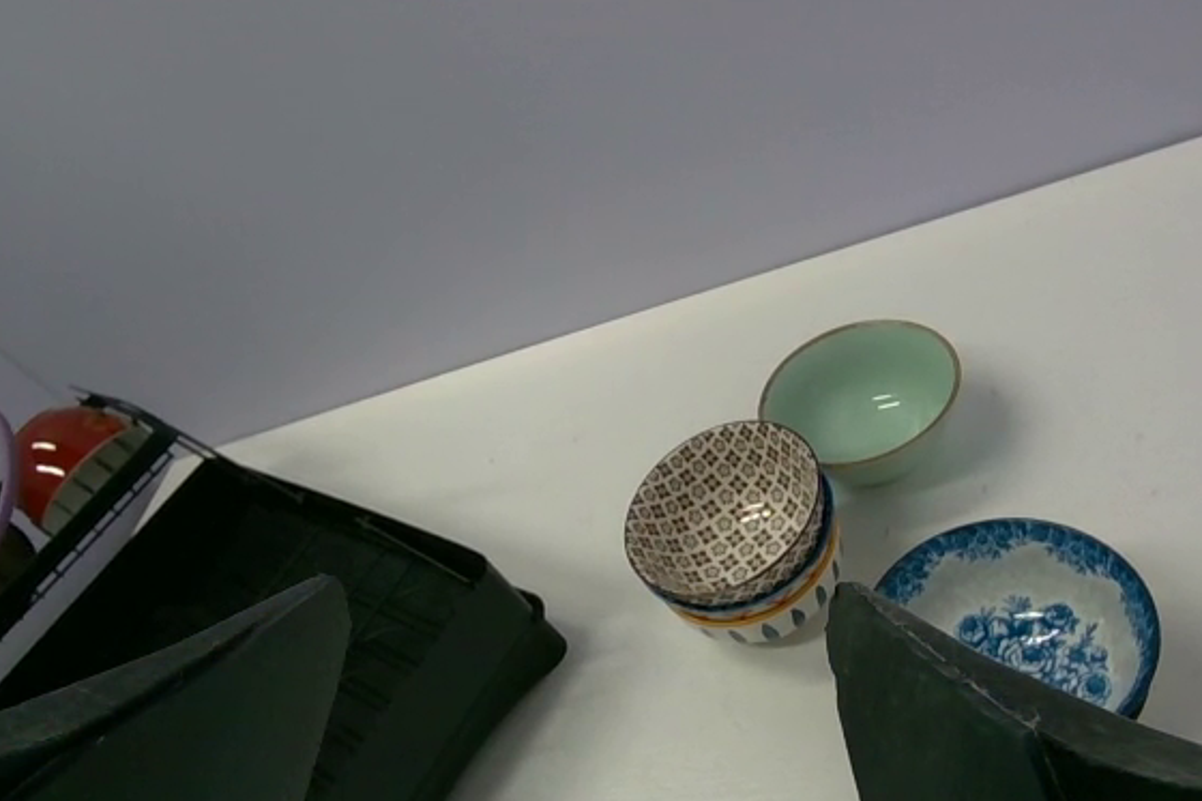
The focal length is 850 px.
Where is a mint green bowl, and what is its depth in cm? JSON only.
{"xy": [868, 391], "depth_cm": 54.1}
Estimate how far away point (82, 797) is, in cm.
7.8
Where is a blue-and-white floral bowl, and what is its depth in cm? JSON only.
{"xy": [1031, 591], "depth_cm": 39.7}
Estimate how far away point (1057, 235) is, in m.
0.596
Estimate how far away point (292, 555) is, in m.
0.726
